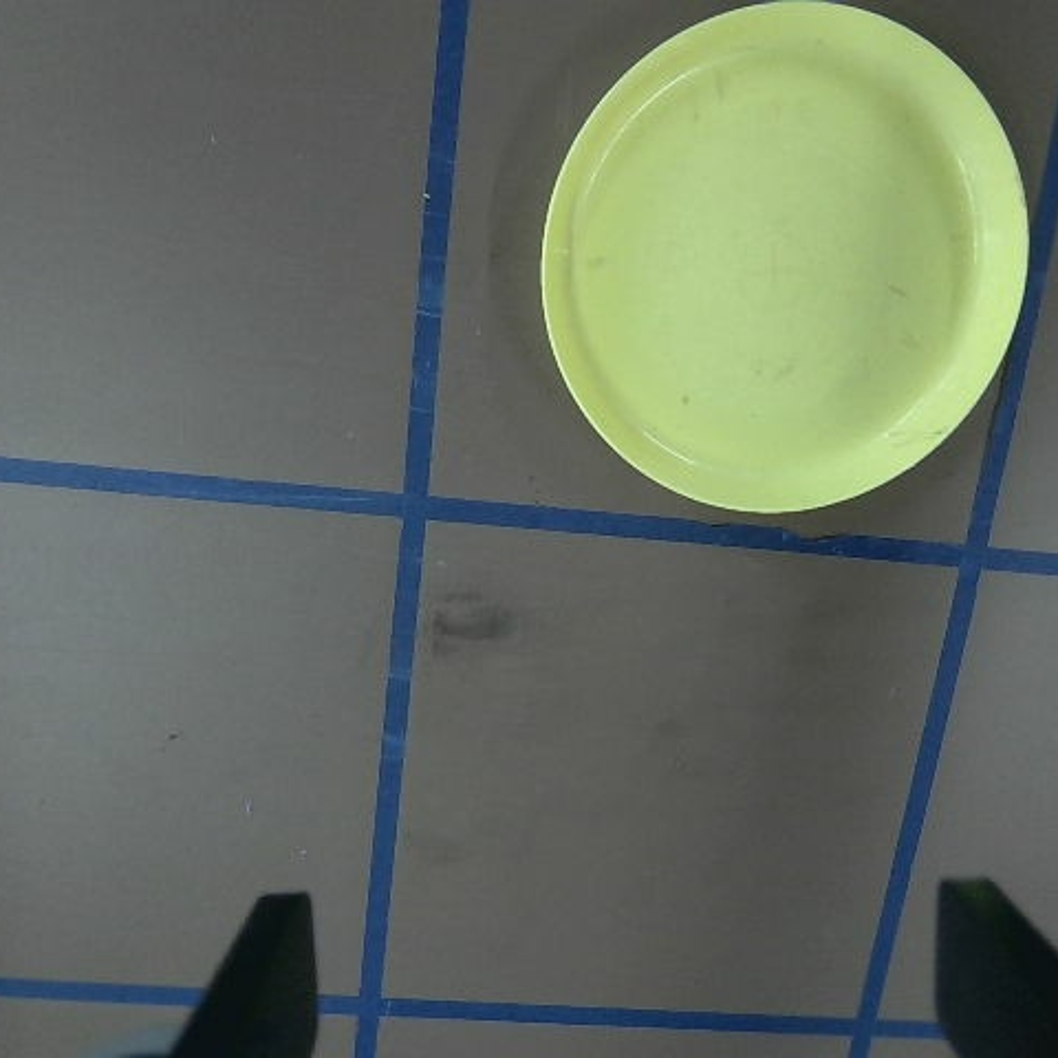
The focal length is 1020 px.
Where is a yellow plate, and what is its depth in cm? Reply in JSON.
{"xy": [783, 254], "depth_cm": 39.4}
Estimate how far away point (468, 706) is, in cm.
43.6
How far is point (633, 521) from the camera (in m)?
0.421
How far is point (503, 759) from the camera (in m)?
0.444
